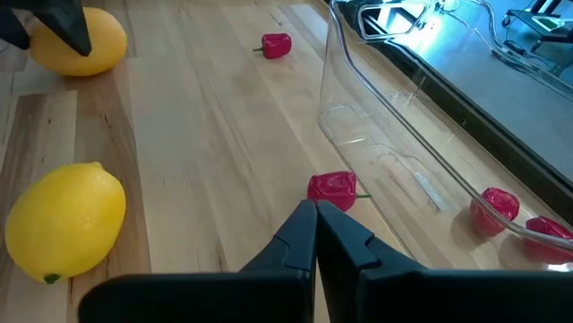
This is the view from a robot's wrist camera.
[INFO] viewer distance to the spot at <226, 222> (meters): 0.205
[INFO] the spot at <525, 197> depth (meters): 0.258
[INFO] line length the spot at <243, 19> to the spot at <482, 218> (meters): 0.381
